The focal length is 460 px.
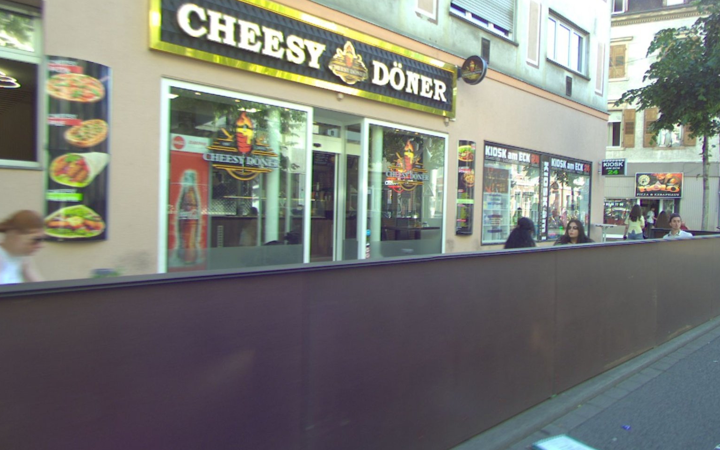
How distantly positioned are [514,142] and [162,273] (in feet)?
28.1

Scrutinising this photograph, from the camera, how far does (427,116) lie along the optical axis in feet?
29.8

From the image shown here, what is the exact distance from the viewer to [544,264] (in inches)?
144

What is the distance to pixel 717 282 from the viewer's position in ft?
23.8

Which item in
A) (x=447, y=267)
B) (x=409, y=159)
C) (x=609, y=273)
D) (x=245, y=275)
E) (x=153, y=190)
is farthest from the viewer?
(x=447, y=267)

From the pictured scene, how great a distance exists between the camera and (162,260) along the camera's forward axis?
592 cm

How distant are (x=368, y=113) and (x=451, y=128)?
231 cm

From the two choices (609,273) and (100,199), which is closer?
(609,273)

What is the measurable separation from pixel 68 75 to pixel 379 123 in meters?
4.96

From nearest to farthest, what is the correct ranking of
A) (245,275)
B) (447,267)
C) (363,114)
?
(245,275) < (363,114) < (447,267)

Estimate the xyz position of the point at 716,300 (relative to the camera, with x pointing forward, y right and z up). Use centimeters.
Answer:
(713, 545, -110)

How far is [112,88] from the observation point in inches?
212

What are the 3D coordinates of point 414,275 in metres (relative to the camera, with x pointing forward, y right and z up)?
(9.11, 1.08, -0.95)

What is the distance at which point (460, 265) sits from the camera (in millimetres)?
9996

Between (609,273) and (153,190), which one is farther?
(153,190)

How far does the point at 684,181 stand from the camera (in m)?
24.7

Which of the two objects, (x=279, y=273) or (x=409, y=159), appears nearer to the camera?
(x=279, y=273)

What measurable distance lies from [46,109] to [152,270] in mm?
2101

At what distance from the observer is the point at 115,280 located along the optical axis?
557 centimetres

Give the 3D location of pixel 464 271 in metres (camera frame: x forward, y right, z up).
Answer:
(9.69, 2.17, -0.92)

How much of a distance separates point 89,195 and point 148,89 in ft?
4.74

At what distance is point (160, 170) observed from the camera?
19.2ft

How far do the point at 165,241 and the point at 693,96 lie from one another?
1106cm
